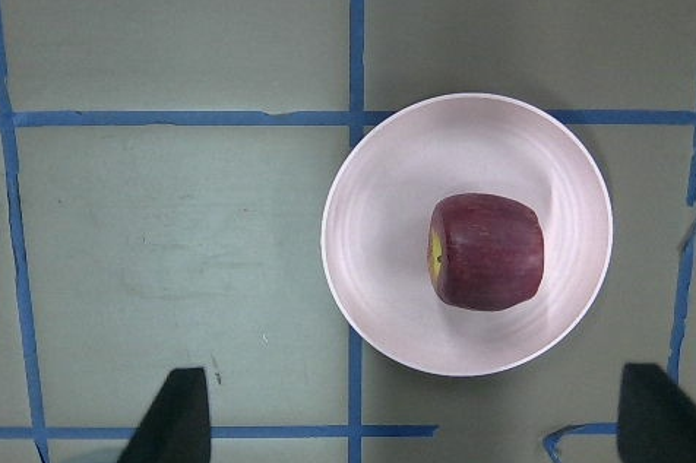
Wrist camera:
**Question:** Identify the smaller object in real life: the plate near x=456, y=143 or the apple.
**Answer:** the apple

**Question:** For moving the apple to the plate near x=456, y=143, state the direction in the image: up or down.
**Answer:** up

**Question:** Give the horizontal direction the plate near x=456, y=143 has to move in to be centred in the image.
**Answer:** left

